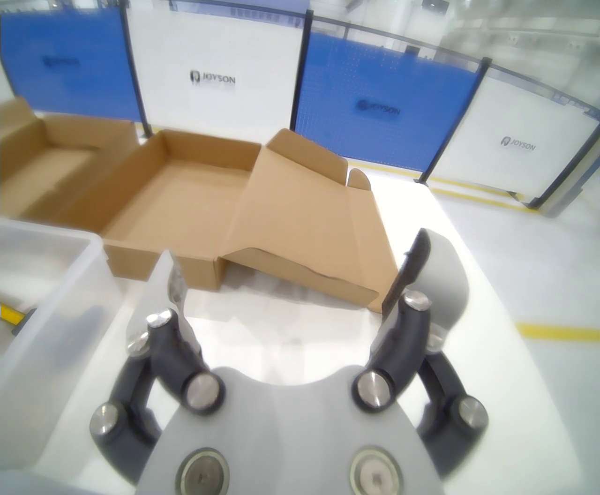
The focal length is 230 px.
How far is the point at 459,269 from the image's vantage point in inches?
2.96

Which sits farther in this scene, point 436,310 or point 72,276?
point 72,276

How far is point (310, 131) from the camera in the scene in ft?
7.169

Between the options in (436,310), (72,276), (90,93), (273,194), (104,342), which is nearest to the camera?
(436,310)

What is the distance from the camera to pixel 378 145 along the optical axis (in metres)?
2.249

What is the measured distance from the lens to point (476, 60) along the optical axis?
1.712 m

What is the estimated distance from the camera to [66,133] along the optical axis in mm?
459

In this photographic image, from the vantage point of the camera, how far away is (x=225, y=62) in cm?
181.8

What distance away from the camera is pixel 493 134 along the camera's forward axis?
2108mm

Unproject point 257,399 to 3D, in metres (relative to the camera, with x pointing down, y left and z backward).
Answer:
(0.041, 0.009, -0.057)

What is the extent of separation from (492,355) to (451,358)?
0.228ft

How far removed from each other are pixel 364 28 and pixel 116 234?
2242mm

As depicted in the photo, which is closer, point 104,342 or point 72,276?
point 72,276

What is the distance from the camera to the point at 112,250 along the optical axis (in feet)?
0.820

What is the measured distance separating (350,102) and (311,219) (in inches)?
81.36

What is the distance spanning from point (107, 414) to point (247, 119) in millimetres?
2429

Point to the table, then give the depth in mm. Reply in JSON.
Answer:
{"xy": [291, 323], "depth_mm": 280}

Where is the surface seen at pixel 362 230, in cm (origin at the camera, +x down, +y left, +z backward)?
(-1.5, -12.7, -41.5)
